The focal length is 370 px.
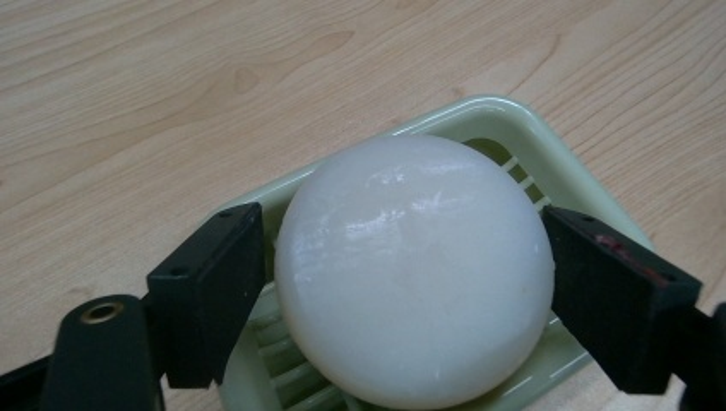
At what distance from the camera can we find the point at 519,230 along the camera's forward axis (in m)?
0.078

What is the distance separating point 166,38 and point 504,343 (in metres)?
0.199

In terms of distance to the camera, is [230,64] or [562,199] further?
[230,64]

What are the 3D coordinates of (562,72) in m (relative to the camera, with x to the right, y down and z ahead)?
(0.094, -0.063, 0.174)

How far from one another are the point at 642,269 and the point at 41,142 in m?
0.209

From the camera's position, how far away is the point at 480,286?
0.236ft

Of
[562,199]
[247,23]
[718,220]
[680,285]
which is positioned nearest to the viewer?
[680,285]

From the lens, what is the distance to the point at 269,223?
0.099 meters

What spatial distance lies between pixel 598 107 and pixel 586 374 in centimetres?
11.4

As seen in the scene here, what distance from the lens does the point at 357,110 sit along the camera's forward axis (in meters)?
0.164

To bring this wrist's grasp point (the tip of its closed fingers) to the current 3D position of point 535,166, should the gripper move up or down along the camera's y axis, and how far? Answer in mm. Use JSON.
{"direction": "up", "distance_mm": 20}

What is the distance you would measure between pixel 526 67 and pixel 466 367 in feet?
0.509

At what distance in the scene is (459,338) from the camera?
6.9 cm

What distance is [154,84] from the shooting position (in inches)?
6.66

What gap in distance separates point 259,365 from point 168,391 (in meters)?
0.031

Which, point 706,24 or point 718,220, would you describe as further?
point 706,24

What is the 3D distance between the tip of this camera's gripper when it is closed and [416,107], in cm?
7.4

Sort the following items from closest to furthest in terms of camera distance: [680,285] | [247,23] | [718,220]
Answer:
[680,285]
[718,220]
[247,23]

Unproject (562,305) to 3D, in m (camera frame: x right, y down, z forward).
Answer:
(0.046, 0.023, 0.085)

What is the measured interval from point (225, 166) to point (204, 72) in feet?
0.176

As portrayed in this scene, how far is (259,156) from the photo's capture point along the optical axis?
6.05 inches

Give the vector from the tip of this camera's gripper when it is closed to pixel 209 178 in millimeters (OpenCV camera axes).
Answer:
(-71, -18, 36)

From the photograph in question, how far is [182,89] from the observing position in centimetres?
16.8

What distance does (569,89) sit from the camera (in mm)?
170

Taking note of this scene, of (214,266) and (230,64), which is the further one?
(230,64)

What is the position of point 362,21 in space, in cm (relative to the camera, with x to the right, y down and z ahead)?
(-0.1, -9.4, 18.8)

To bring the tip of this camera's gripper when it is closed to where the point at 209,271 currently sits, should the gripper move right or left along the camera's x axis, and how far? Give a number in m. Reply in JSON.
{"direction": "left", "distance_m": 0.037}
